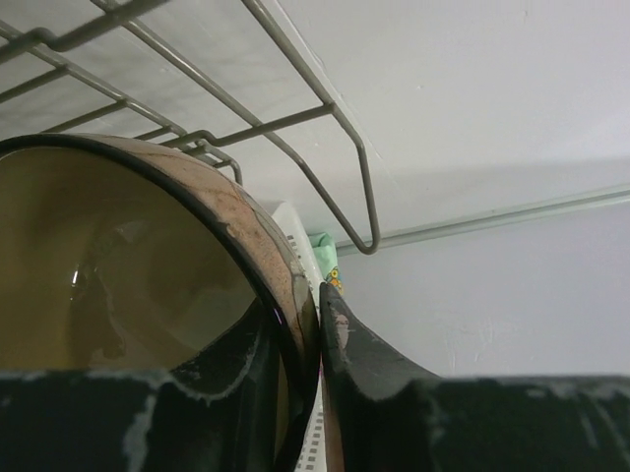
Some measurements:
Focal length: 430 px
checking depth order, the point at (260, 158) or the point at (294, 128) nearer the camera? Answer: Pretty sure it's the point at (294, 128).
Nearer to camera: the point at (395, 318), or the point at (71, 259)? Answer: The point at (71, 259), I think.
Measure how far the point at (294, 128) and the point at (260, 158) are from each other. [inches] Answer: Looks like 2.5 inches.
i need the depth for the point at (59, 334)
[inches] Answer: Roughly 6.5 inches from the viewpoint.
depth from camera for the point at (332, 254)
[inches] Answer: 29.0 inches or so.
